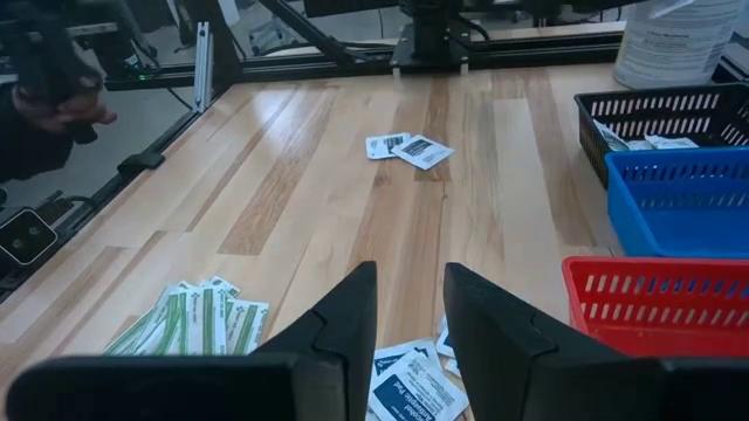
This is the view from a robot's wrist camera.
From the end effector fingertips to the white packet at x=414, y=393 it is 6.2 inches.
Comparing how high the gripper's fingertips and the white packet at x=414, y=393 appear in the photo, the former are higher.
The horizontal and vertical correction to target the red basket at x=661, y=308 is 6.7 inches right and 3.3 inches down.
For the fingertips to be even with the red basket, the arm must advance 4.1 inches.
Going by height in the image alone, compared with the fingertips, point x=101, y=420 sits lower.
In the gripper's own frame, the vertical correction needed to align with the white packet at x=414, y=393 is 5.2 inches down.
